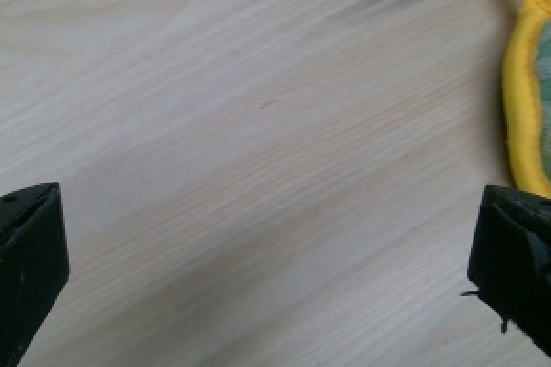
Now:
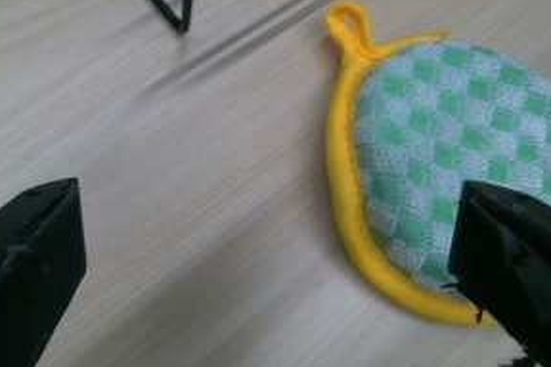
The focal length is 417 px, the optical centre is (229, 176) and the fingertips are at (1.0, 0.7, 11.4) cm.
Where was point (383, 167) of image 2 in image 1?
out of view
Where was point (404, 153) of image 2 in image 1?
out of view
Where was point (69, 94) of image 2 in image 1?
[273, 6]
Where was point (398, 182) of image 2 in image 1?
out of view
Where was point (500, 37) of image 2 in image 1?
out of view
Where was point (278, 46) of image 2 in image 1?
out of view
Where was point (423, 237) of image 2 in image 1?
out of view
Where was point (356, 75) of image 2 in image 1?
[536, 24]
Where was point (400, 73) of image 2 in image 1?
out of view
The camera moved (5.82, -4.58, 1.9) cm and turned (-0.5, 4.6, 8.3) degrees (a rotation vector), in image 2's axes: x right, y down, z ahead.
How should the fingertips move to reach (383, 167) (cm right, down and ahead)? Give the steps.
In image 1: out of view, so can't triangulate
Depth by eye ≈ 15.1 cm
Right of the camera = (x - centre x) · depth / focal length = (383 - 229) · 15.1 / 417 = 5.6 cm
Down from the camera = (y - centre y) · depth / focal length = (167 - 176) · 15.1 / 417 = -0.3 cm
Offset = (right, down, depth) - fingertips = (5.6, -0.3, 15.1) - (1.0, 0.7, 11.4) = (4.6, -1.0, 3.7) cm
Between the fingers? no
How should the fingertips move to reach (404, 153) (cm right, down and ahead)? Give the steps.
In image 1: out of view, so can't triangulate
Depth by eye ≈ 15.3 cm
Right of the camera = (x - centre x) · depth / focal length = (404 - 229) · 15.3 / 417 = 6.4 cm
Down from the camera = (y - centre y) · depth / focal length = (153 - 176) · 15.3 / 417 = -0.8 cm
Offset = (right, down, depth) - fingertips = (6.4, -0.8, 15.3) - (1.0, 0.7, 11.4) = (5.4, -1.5, 3.9) cm
Between the fingers? no
